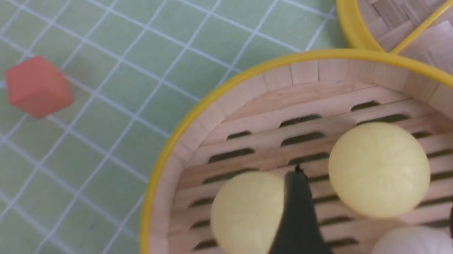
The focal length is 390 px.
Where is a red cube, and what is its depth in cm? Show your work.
Location: (37, 87)
Opposite edges: (24, 60), (48, 114)
Size in pixels = sqrt((48 - 24)^2 + (114 - 60)^2) = 59 px
Real size ≈ 5.1 cm
Depth = focal length * real size / size in pixels = 390 * 5.1 / 59 = 33.7 cm
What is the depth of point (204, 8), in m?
0.36
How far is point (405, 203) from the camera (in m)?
0.21
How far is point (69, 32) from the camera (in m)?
0.39
